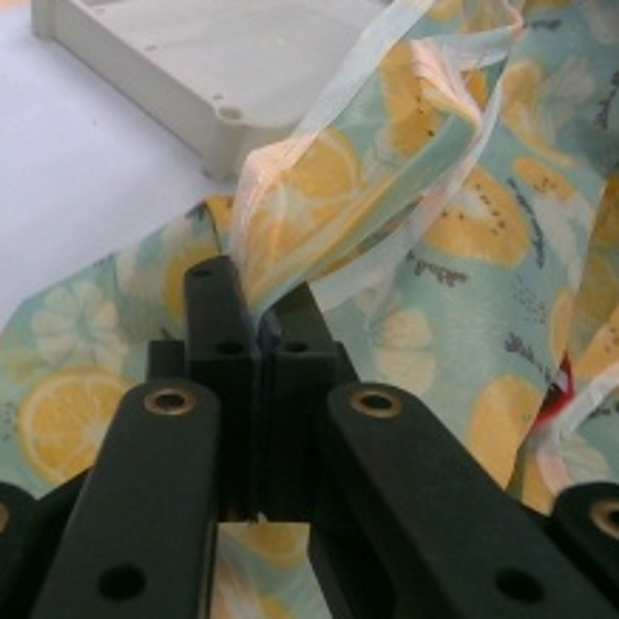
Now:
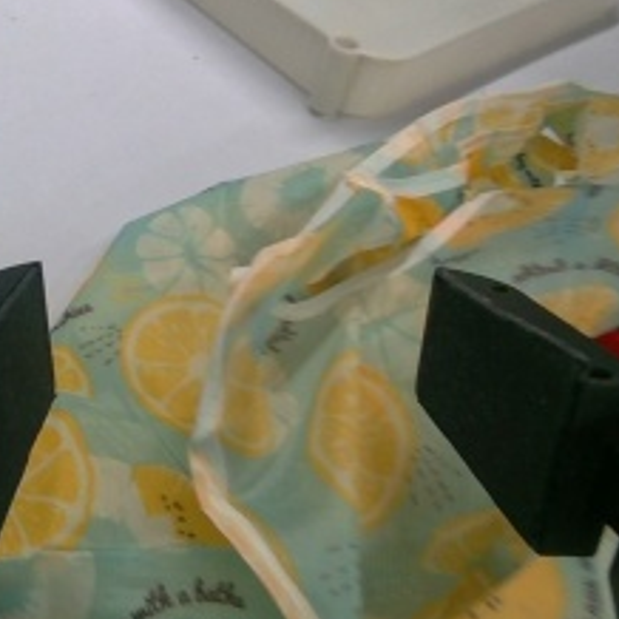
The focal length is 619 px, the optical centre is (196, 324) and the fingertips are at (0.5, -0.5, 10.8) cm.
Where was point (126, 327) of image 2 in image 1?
[22, 404]
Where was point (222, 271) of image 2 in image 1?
[113, 341]
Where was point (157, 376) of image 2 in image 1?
[53, 446]
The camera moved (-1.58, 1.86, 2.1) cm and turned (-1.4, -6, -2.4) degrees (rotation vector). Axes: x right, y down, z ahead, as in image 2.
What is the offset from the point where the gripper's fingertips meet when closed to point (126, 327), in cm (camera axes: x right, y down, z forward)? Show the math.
Same point in image 1: (22, 404)
Lens distortion: small
Corrected for the turn = (22, 404) rotated by (1.4, 6, 2.4) degrees = (88, 381)
Shift in y = 381 − 327 = 54 px
Pixels from centre = 381 − 324 = 57 px
Depth = (focal length × move down − pixels from centre × move ahead) / shift = (619 × 1.86 − 57 × 2.1) / 54 = (1151.34 − 119.7) / 54 = 1031.64 / 54 = 19.1 cm
Right of the camera = (x − centre x) × depth / focal length = (126 − 196) × 19.1 / 619 = -2.2 cm
Down from the camera = (y − centre y) × depth / focal length = (327 − 324) × 19.1 / 619 = 0.1 cm
Offset = (right, down, depth) − fingertips = (-2.2, 0.1, 19.1) − (0.5, -0.5, 10.8) = (-2.7, 0.6, 8.3) cm
Would closing now pinch that exact spot? no
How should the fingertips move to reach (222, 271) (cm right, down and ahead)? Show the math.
Same point in image 1: (113, 341)
Lens distortion: small
Corrected for the turn = (113, 341) rotated by (1.4, 6, 2.4) degrees = (178, 324)
Shift in y = 324 − 271 = 53 px
Pixels from centre = 324 − 324 = 0 px
Depth = (focal length × move down − pixels from centre × move ahead) / shift = (619 × 1.86 − 0 × 2.1) / 53 = (1151.34 − 0) / 53 = 1151.34 / 53 = 21.7 cm
Right of the camera = (x − centre x) × depth / focal length = (222 − 196) × 21.7 / 619 = 0.9 cm
Down from the camera = (y − centre y) × depth / focal length = (271 − 324) × 21.7 / 619 = -1.9 cm
Offset = (right, down, depth) − fingertips = (0.9, -1.9, 21.7) − (0.5, -0.5, 10.8) = (0.4, -1.4, 10.9) cm
Would closing now pinch that exact spot? no
